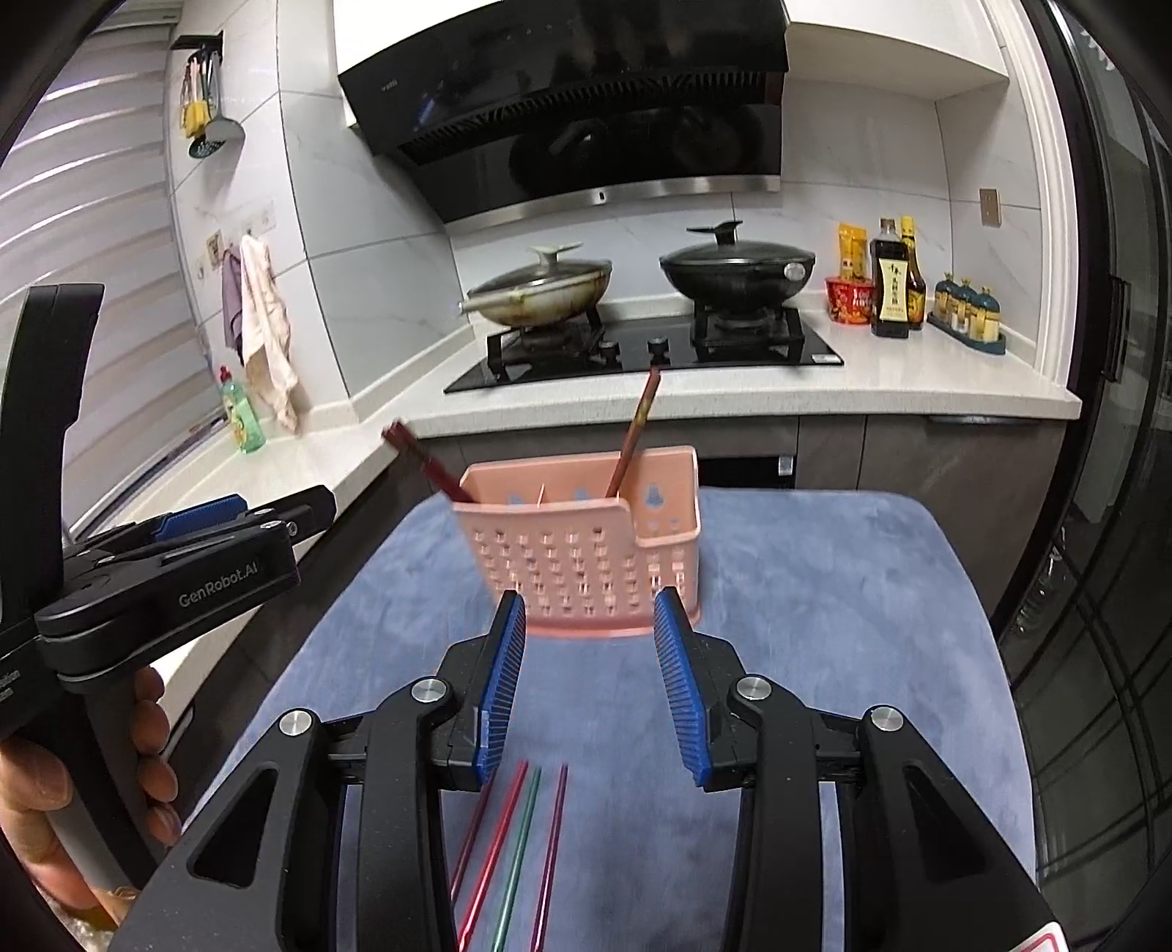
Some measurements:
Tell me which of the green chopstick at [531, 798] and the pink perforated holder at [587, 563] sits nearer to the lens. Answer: I'd say the green chopstick.
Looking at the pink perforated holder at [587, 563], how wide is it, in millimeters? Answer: Probably around 177 millimeters.
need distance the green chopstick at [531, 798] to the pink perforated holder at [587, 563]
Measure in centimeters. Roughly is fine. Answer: About 18 centimeters.
